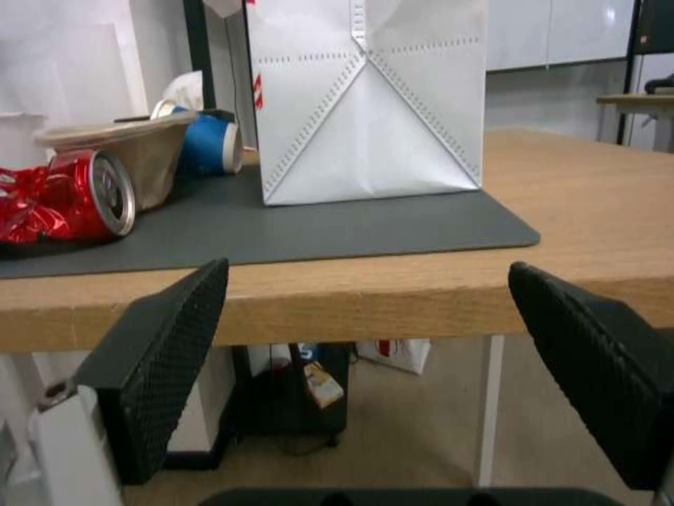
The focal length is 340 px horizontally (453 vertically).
1. How far away does pixel (337,67) sit from the point where this was shot? A rough figure will do.
283 mm
2. What's the depth of pixel (225,82) in this frame? A rough figure will do.
1076 mm
3. What's the camera depth reading for pixel (446,414)? A rough figure will do.
1198 mm
4. Which is the far one, pixel (582,54) or pixel (160,139)?
pixel (582,54)
